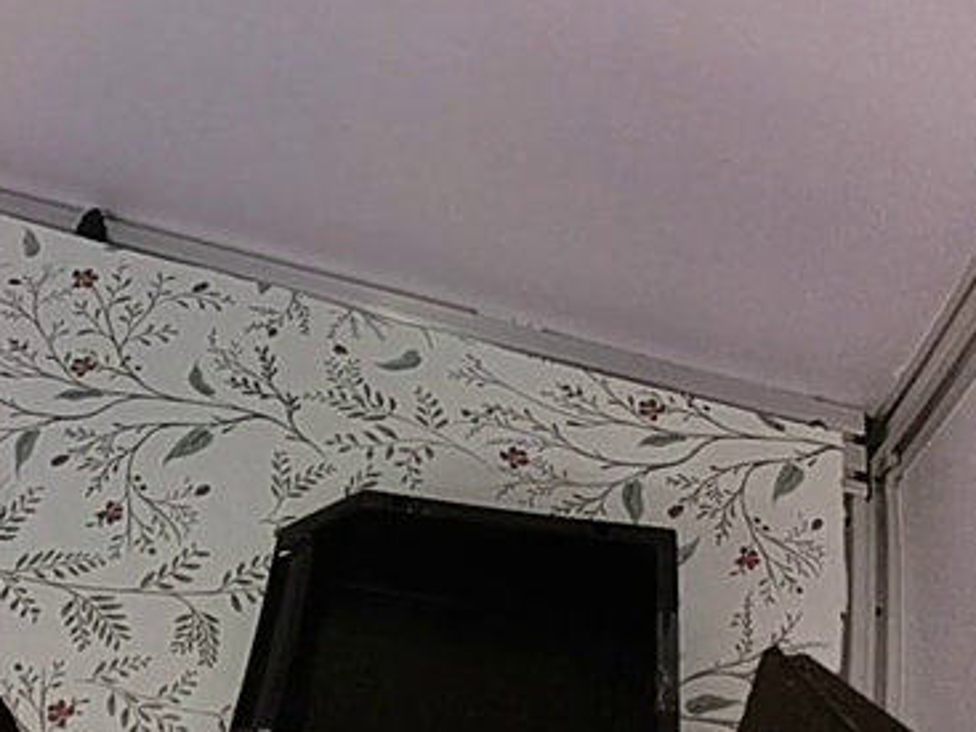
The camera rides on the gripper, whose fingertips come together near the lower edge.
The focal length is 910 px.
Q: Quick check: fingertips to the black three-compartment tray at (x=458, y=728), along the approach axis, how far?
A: Around 18.2 centimeters
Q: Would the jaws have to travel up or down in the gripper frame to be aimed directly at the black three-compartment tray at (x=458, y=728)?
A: Down
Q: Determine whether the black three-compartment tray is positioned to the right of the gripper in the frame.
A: Yes
